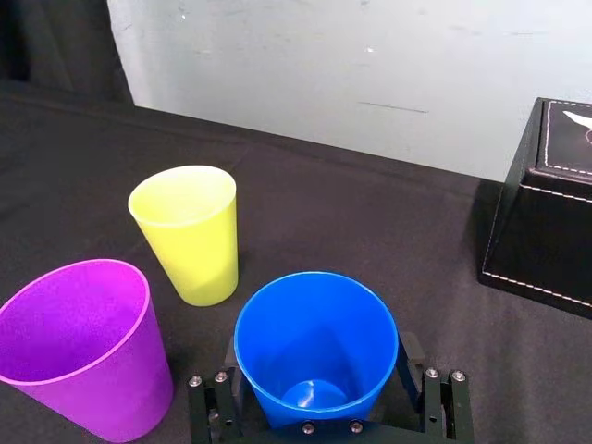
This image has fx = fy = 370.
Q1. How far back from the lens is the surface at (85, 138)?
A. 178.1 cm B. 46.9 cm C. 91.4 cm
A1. B

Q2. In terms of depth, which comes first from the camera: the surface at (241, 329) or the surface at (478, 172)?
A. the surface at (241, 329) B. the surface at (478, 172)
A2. A

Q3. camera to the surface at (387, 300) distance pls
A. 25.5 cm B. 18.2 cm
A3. A

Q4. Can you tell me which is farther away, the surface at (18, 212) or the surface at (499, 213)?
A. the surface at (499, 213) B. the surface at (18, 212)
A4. B

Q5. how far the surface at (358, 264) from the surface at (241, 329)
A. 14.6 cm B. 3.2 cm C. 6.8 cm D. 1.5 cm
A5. A

